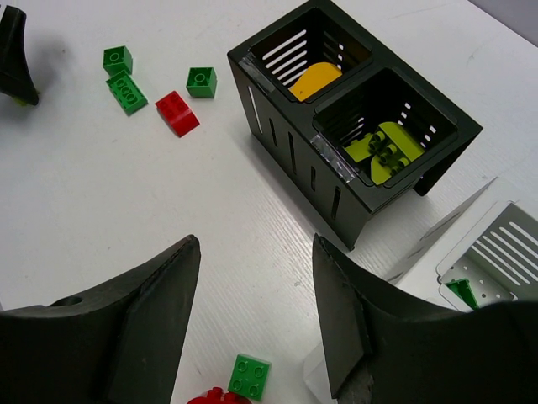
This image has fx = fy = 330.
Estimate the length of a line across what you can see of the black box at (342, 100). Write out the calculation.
Physical span: about 22.7 cm
Edges: (277, 22), (420, 194)
Apparent span = sqrt((420 - 277)^2 + (194 - 22)^2) = 224 px
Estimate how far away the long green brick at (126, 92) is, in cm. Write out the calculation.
Physical span: about 3.1 cm
Edges: (117, 99), (135, 86)
Apparent span = sqrt((135 - 117)^2 + (99 - 86)^2) = 22 px
Depth = focal length * physical span / apparent span = 330 * 3.1 / 22 = 46.5 cm
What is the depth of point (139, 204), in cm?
39.3
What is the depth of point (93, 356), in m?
0.061
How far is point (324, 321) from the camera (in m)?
0.116
